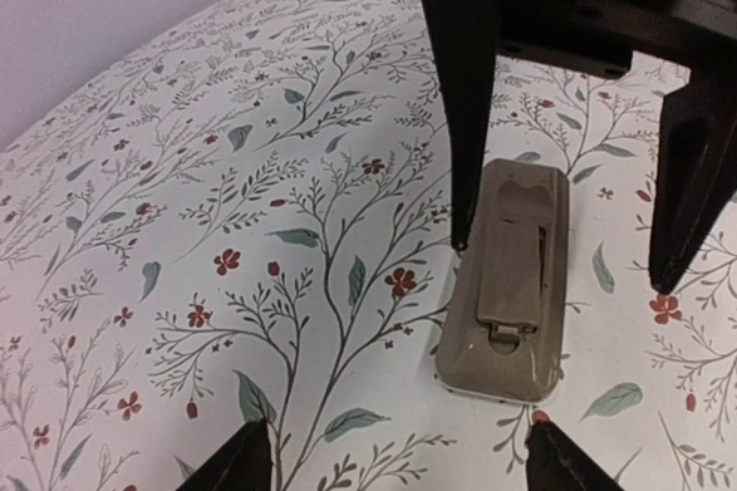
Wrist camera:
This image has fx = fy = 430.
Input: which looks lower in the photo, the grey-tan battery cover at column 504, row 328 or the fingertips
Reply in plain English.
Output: In the photo, the fingertips appear lower than the grey-tan battery cover at column 504, row 328.
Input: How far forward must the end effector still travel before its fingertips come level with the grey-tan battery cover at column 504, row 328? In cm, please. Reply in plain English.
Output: Around 6.1 centimeters forward.
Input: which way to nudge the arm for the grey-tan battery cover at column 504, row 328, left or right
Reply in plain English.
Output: Pretty sure it's right.
